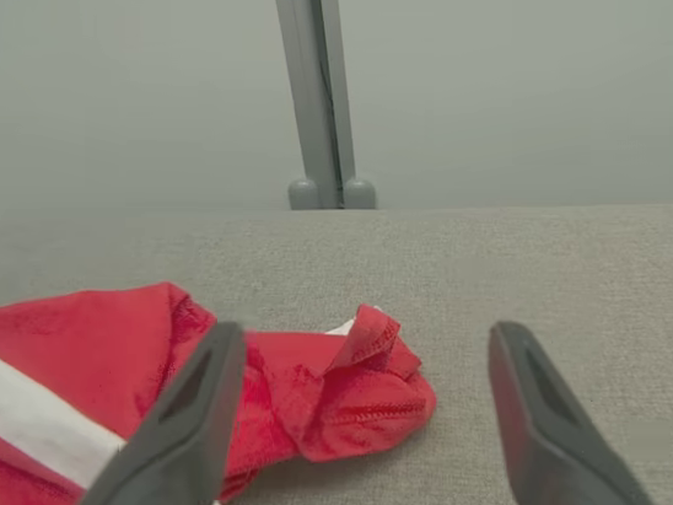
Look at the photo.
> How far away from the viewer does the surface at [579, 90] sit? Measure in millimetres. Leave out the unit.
654
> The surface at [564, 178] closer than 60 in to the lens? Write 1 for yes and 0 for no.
1
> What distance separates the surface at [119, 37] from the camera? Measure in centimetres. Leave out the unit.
71.0
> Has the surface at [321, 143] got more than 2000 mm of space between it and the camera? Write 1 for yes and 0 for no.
0
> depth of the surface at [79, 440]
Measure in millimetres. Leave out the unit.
185
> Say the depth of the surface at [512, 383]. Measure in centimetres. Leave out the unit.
9.0
